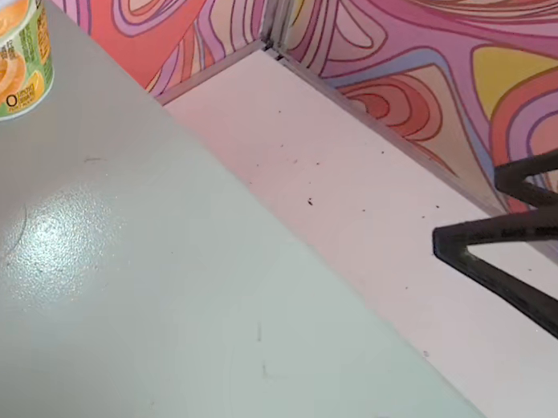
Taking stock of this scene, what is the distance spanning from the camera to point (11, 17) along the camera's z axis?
0.27 meters

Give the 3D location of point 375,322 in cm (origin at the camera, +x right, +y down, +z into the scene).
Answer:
(4.0, 4.9, 29.3)

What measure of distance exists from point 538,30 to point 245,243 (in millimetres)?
557

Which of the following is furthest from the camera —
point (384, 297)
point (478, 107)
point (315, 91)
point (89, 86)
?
point (315, 91)

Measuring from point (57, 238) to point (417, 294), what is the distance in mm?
535

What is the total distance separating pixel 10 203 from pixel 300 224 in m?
0.51

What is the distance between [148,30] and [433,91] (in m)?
0.41

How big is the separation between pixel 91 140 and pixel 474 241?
0.20m

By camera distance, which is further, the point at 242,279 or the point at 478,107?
the point at 478,107

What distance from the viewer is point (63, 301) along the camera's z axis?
0.26m

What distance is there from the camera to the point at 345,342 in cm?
28.4

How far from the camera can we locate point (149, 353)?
25.8 cm

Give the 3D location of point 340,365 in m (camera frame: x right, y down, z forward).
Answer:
(0.023, 0.065, 0.277)

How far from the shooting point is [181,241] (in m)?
0.29

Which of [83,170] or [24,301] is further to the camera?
[83,170]

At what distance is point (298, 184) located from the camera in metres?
0.79

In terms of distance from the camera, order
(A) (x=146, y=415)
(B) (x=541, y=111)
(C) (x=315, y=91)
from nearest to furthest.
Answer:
(A) (x=146, y=415)
(B) (x=541, y=111)
(C) (x=315, y=91)

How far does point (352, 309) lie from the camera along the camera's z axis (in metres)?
0.29

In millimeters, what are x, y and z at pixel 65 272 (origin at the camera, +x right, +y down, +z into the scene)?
(-109, 32, 268)

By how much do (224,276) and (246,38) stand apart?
2.420ft

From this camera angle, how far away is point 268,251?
0.989 ft

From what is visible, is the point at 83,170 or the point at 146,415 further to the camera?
the point at 83,170

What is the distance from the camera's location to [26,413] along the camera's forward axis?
0.23 m
